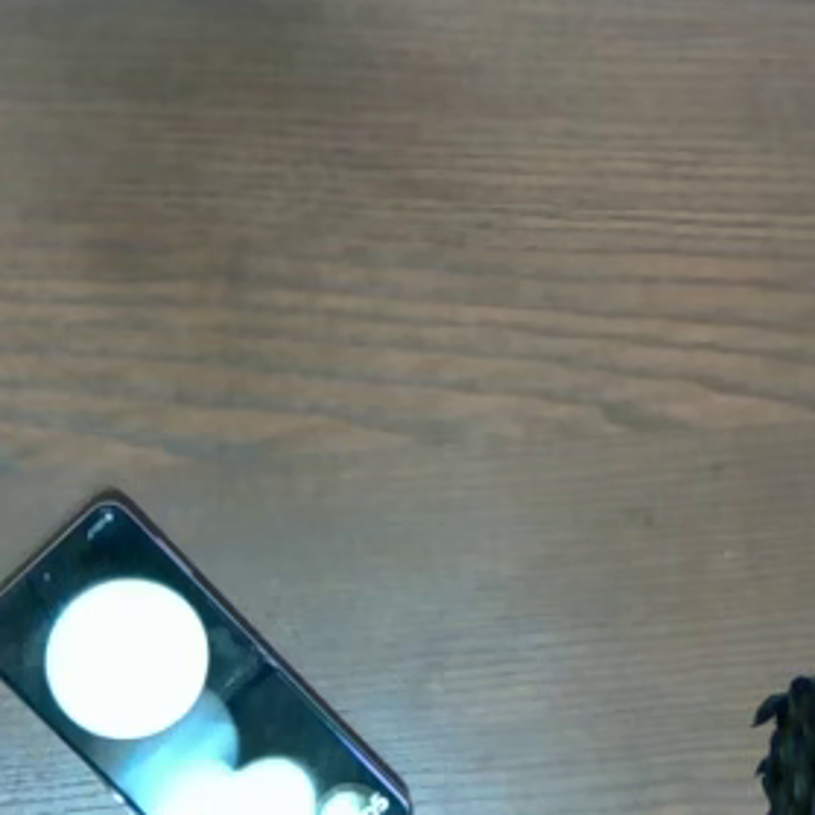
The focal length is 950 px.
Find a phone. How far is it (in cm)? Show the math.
Pixel: (106, 632)
Endpoints: (118, 796), (269, 650)
Size in pixels = sqrt((269 - 118)^2 + (796 - 650)^2) = 210 px
Actual size ≈ 7.2 cm
Depth = focal length * actual size / size in pixels = 950 * 7.2 / 210 = 32.6 cm
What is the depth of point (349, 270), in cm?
37.4
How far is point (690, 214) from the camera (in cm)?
40.4
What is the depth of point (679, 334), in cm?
39.6
